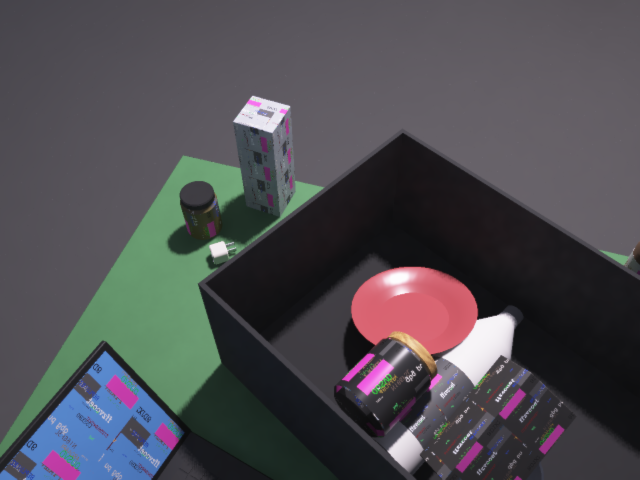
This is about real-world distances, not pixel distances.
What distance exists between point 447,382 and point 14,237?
1534 mm

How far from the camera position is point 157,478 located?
0.846 meters

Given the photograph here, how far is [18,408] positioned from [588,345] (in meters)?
1.341

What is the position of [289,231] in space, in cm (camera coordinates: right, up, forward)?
(-4.3, 1.2, 87.2)

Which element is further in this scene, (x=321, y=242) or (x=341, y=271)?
(x=341, y=271)

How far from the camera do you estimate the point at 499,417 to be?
696 mm

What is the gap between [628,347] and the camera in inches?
34.32

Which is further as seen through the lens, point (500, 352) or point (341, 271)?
point (341, 271)

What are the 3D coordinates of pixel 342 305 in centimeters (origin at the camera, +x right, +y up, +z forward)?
(3.7, -10.7, 102.1)

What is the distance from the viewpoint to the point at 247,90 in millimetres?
2305

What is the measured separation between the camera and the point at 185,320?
1.011m

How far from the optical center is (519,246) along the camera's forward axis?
0.914 m

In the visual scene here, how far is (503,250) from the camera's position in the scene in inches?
37.22

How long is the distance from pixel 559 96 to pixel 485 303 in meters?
1.515

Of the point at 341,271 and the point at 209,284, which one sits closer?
the point at 209,284

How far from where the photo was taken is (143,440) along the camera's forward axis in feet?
2.703

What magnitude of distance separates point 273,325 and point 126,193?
1.173 meters
